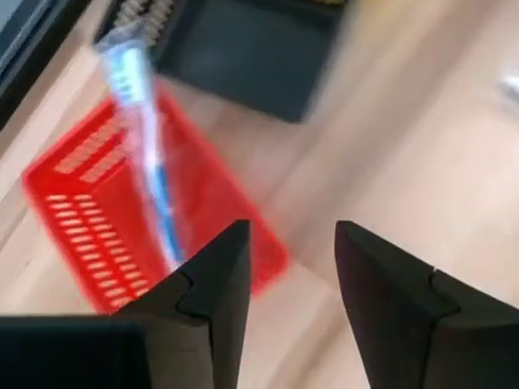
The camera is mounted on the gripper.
hand lateral shift for the red slotted plastic bin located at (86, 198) = left by 5.5 in
remaining end effector advance to the red slotted plastic bin = 6.9 in
